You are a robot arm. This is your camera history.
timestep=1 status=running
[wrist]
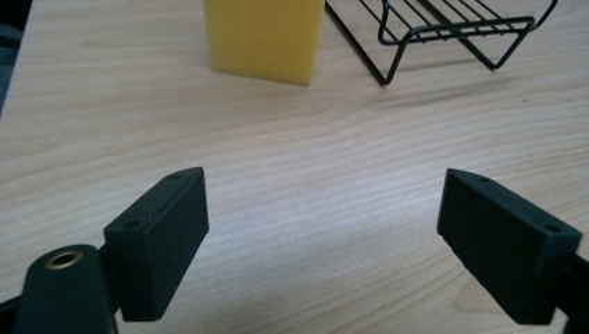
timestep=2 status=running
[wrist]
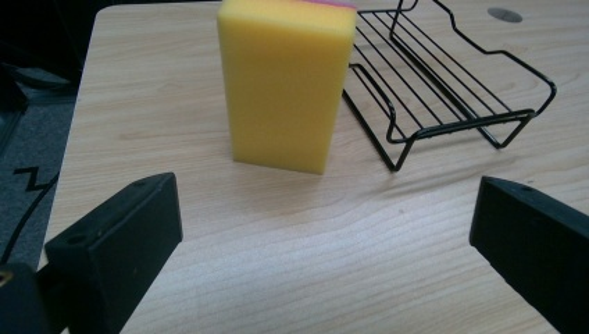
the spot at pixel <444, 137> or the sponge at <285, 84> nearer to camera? the sponge at <285, 84>
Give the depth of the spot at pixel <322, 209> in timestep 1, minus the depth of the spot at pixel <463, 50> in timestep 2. -0.209 m
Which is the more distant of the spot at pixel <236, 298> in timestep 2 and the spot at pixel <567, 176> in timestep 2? the spot at pixel <567, 176> in timestep 2
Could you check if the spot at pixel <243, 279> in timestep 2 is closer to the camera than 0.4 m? yes
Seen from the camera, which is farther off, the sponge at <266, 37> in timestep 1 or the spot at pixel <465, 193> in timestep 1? the sponge at <266, 37> in timestep 1
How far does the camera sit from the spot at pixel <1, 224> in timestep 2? 0.820 m
